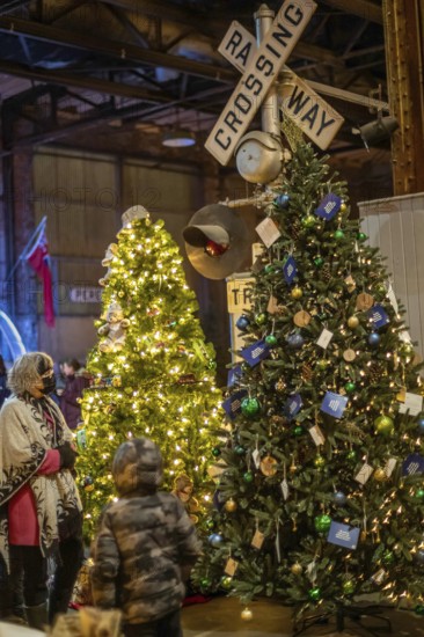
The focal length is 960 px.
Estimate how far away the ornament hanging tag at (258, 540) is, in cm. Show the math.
Edges: (261, 531), (254, 548)
Physical span ≈ 11.1 cm
Span in pixels = sqrt((261 - 254)^2 + (548 - 531)^2) = 18 px
Distance = focal length * physical span / span in pixels = 960 * 11.1 / 18 = 592.0 cm
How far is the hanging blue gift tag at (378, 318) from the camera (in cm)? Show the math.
Edges: (373, 306), (383, 326)
Physical span ≈ 13.3 cm
Span in pixels = sqrt((383 - 373)^2 + (326 - 306)^2) = 22 px
Distance = focal length * physical span / span in pixels = 960 * 13.3 / 22 = 580.4 cm
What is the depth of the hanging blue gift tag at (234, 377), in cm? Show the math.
Edges: (235, 365), (233, 386)
Physical span ≈ 13.3 cm
Span in pixels = sqrt((235 - 233)^2 + (386 - 365)^2) = 21 px
Distance = focal length * physical span / span in pixels = 960 * 13.3 / 21 = 608.0 cm
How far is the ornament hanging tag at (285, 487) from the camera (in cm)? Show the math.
Edges: (283, 479), (287, 499)
Physical span ≈ 12.2 cm
Span in pixels = sqrt((287 - 283)^2 + (499 - 479)^2) = 20 px
Distance = focal length * physical span / span in pixels = 960 * 12.2 / 20 = 585.6 cm
